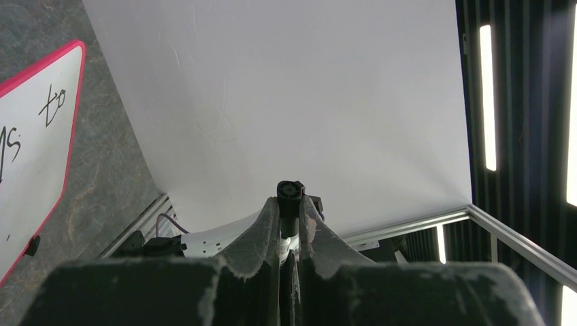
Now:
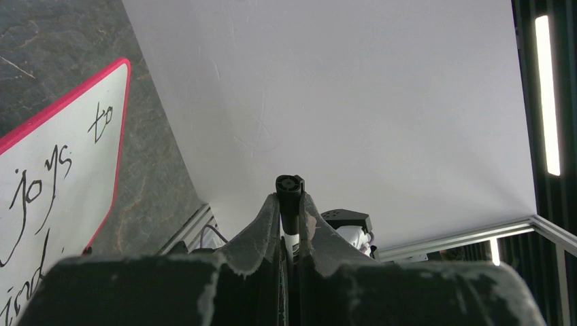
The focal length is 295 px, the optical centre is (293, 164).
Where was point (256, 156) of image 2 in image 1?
[216, 146]
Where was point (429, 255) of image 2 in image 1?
[380, 241]
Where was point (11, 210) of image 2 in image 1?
out of view
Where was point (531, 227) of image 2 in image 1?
[467, 215]
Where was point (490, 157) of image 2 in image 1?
[435, 152]
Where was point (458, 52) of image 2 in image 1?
[410, 54]
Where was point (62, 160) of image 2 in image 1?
[11, 143]
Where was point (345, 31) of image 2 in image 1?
[307, 27]
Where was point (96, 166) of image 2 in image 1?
[46, 151]
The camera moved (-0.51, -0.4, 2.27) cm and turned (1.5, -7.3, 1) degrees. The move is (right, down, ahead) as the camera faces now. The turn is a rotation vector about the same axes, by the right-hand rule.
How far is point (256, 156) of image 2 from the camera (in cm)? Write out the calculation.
Same point in image 1: (216, 146)
Lens distortion: small
With the camera's turn undone = (216, 146) rotated by (-1.5, 7.3, -1) degrees = (255, 155)
Disparity in x = 255 - 256 = -1 px, too small to triangulate
Depth by eye ~ 85.2 cm
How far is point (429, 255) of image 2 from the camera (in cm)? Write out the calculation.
Same point in image 1: (380, 241)
Lens distortion: small
With the camera's turn undone = (380, 241) rotated by (-1.5, 7.3, -1) degrees = (425, 251)
Disparity in x = 425 - 429 = -4 px, too small to triangulate
Depth by eye ~ 94.4 cm
